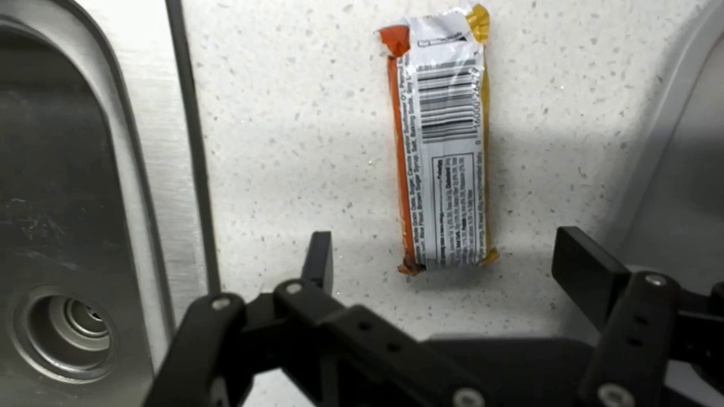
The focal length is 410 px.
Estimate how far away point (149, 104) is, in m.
0.203
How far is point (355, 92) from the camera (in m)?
0.196
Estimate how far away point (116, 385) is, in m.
0.432
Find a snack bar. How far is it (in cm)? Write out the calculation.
Position in the image: (444, 152)
Endpoints: (395, 144), (487, 136)
Size in the image = sqrt((487 - 395)^2 + (144 - 136)^2) = 92 px
True size ≈ 3.9 cm
Distance from the camera = focal length * true size / size in the image = 410 * 3.9 / 92 = 17.4 cm
